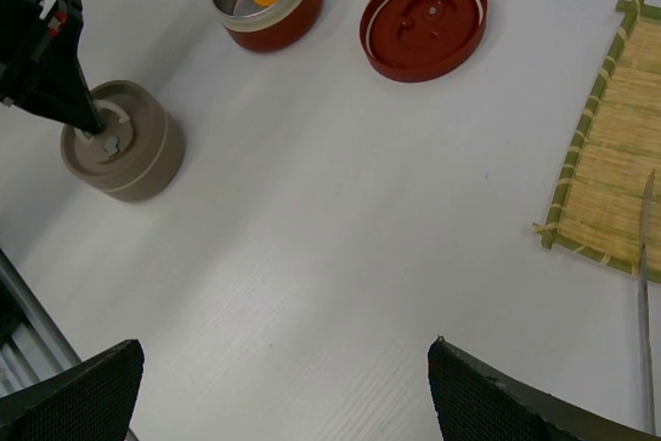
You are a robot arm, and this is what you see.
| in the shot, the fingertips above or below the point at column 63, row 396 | Above |
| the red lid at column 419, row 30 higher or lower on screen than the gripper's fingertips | Higher |
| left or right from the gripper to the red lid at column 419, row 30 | Right |
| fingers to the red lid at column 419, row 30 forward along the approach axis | 397 mm |
